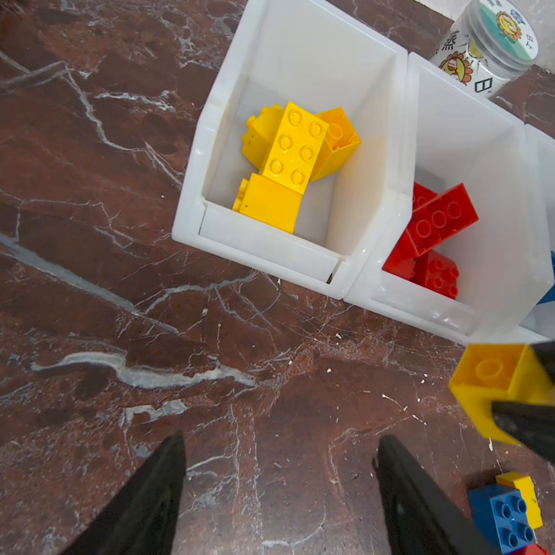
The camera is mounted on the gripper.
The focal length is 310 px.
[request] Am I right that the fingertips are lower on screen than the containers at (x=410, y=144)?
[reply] Yes
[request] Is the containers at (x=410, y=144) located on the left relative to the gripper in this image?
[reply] No
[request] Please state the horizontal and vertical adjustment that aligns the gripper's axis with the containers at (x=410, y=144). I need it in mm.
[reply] Right: 87 mm and up: 67 mm
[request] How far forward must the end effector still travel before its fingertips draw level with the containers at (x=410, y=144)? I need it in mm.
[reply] 161 mm
